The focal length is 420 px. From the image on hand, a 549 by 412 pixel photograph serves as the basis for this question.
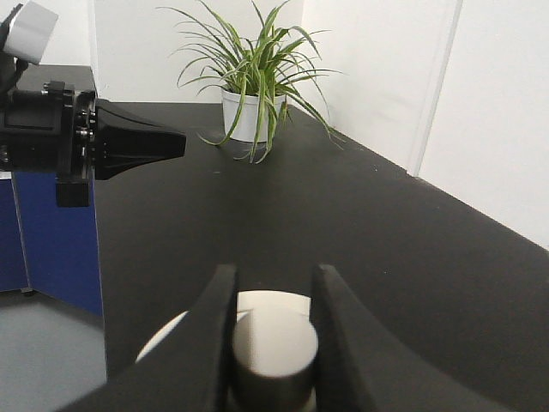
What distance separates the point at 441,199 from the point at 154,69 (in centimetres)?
99.6

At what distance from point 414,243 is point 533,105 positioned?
339 millimetres

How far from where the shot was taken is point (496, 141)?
2.818ft

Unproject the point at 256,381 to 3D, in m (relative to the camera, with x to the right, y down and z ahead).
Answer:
(-0.003, 0.039, 0.089)

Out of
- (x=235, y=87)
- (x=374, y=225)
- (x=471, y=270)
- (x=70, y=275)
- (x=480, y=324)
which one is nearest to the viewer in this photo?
(x=480, y=324)

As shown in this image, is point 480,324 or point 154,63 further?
point 154,63

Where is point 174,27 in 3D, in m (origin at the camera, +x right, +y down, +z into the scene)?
(-0.318, -0.540, 1.382)

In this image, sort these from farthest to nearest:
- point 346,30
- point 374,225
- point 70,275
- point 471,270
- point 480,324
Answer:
point 70,275
point 346,30
point 374,225
point 471,270
point 480,324

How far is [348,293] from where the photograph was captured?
10.3cm

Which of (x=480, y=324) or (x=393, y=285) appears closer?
(x=480, y=324)

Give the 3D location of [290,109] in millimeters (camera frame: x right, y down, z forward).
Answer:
(66, -315, 1575)

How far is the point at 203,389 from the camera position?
0.067 metres

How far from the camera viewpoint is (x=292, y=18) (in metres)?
1.509

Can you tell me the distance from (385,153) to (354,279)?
0.631m

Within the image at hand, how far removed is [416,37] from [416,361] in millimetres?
1097

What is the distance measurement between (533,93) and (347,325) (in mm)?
858

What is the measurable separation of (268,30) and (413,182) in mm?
540

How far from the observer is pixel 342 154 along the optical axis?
3.827 feet

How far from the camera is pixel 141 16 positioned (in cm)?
133.3

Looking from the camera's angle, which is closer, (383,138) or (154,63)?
(383,138)

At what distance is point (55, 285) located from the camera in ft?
4.741

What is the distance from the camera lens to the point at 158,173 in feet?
2.977

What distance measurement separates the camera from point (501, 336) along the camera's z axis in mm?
550
